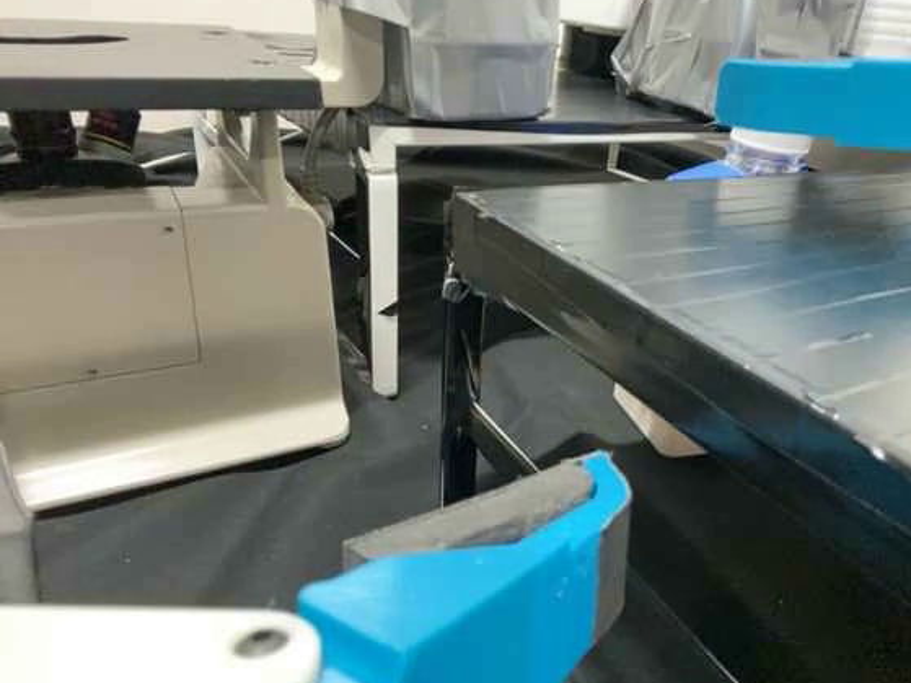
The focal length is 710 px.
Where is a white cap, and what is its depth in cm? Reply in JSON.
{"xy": [770, 141], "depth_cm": 33.7}
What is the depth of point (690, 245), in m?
0.229
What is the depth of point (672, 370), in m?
0.176
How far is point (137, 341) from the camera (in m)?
0.327
